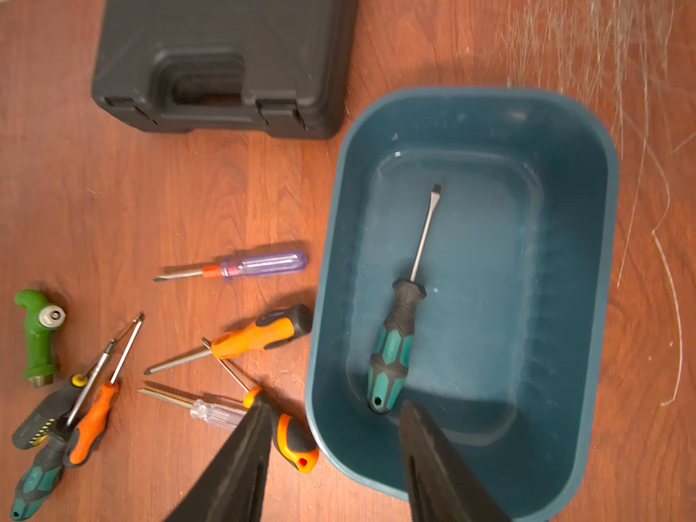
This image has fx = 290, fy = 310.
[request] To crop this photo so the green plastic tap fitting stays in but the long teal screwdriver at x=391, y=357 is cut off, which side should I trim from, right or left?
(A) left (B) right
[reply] B
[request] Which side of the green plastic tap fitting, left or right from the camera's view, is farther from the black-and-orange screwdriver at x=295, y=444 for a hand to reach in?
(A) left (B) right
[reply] A
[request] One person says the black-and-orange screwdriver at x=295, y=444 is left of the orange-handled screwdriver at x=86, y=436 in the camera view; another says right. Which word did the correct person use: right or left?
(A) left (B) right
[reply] B
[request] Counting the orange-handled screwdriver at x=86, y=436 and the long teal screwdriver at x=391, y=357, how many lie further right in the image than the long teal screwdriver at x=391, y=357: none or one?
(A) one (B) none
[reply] B
